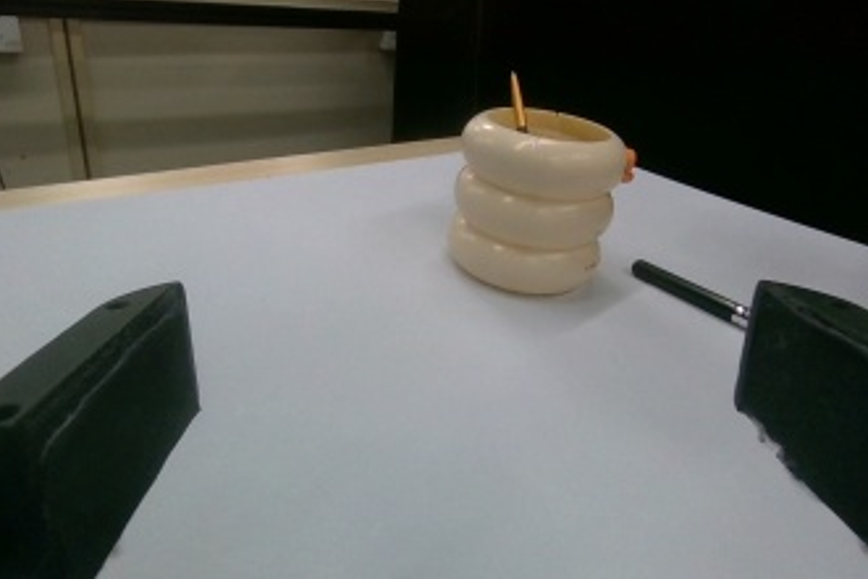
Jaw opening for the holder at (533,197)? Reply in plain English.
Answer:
About 9.7cm.
